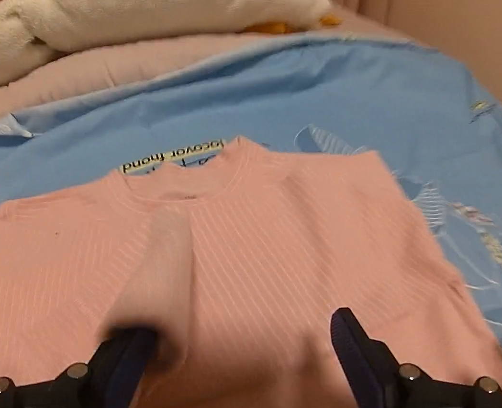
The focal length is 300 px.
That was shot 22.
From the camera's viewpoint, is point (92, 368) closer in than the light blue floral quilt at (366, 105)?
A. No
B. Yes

B. Yes

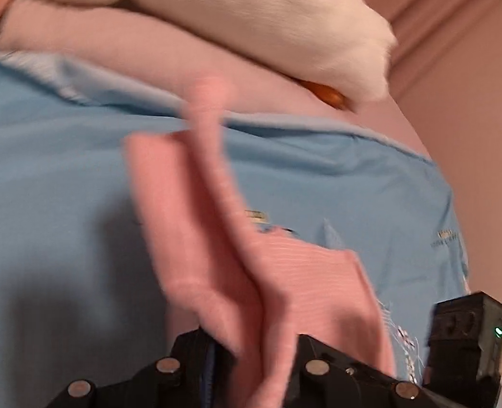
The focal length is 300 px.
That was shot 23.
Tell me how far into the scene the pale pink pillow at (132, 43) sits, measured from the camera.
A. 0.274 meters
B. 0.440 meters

A. 0.274 meters

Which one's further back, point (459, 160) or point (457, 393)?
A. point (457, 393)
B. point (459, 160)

B. point (459, 160)

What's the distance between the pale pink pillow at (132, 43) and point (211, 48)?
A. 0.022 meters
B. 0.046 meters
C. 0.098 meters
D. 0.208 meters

C. 0.098 meters

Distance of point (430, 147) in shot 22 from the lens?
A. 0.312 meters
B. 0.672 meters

A. 0.312 meters

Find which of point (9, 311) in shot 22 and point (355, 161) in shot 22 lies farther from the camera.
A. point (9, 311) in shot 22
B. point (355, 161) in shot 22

B. point (355, 161) in shot 22

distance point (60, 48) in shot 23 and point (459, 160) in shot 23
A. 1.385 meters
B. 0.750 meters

A. 1.385 meters

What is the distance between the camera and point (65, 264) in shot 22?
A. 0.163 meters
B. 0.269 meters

A. 0.163 meters

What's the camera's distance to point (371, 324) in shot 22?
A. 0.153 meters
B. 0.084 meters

A. 0.153 meters

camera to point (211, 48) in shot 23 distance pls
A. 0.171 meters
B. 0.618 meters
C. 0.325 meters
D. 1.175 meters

C. 0.325 meters

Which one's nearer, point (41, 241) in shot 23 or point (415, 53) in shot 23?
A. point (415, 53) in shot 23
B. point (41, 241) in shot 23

B. point (41, 241) in shot 23

